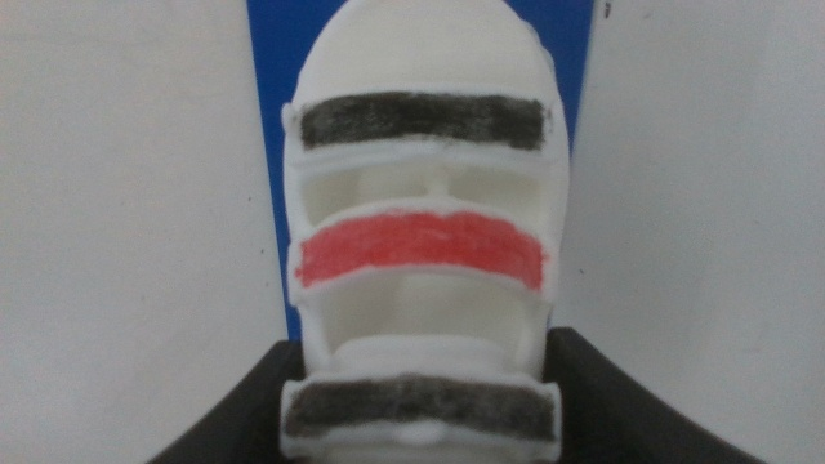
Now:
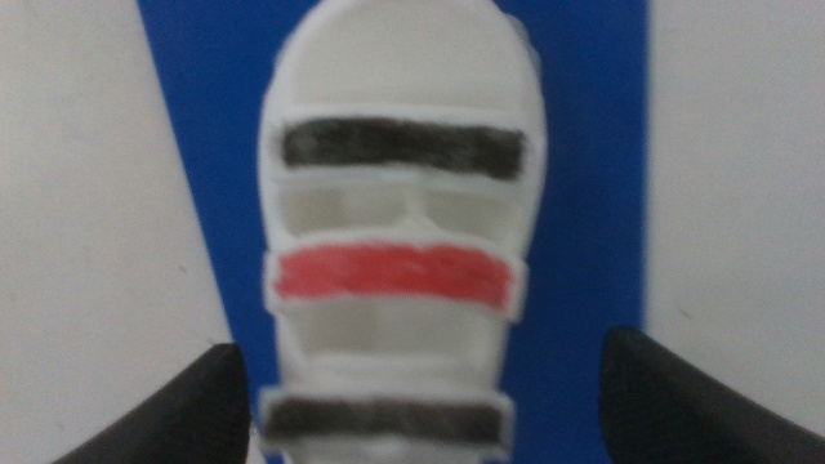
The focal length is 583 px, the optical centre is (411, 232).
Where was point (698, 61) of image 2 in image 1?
[607, 103]
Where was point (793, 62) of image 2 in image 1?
[669, 112]
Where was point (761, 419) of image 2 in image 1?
on the gripper
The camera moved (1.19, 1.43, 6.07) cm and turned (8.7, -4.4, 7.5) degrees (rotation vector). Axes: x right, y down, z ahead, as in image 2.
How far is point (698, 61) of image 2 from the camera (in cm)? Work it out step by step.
Same point in image 1: (607, 103)
Lens distortion: small
Corrected for the turn = (607, 103) rotated by (-8.7, 4.4, -7.5) degrees = (639, 164)
Shift in y = 164 - 61 = 103 px
Pixels from centre = 164 - 232 = -68 px
Depth = (focal length * move down - pixels from centre * move ahead) / shift = (583 * 1.43 - (-68) * 6.07) / 103 = (833.69 - (-412.76)) / 103 = 1246.45 / 103 = 12.1 cm
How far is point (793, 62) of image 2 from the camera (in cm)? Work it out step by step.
Same point in image 1: (669, 112)
Lens distortion: small
Corrected for the turn = (669, 112) rotated by (-8.7, 4.4, -7.5) degrees = (705, 164)
Shift in y = 164 - 62 = 102 px
Pixels from centre = 164 - 232 = -68 px
Depth = (focal length * move down - pixels from centre * move ahead) / shift = (583 * 1.43 - (-68) * 6.07) / 102 = (833.69 - (-412.76)) / 102 = 1246.45 / 102 = 12.2 cm
